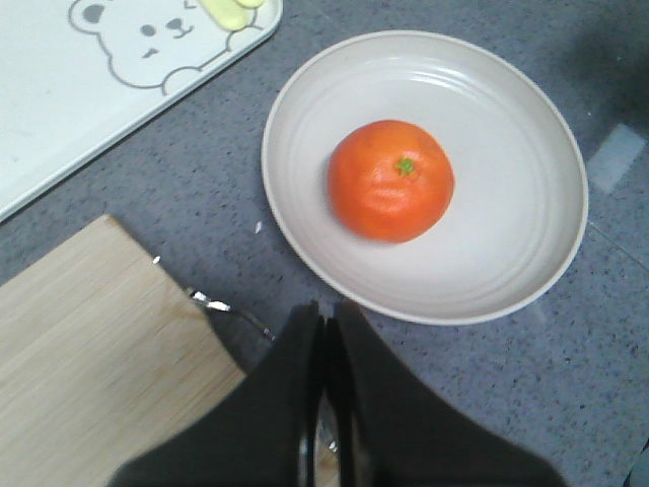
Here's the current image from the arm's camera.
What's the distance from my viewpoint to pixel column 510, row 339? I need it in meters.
Approximately 0.292 m

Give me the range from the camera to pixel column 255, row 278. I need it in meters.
Approximately 0.289 m

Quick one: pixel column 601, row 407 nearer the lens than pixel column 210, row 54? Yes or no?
Yes

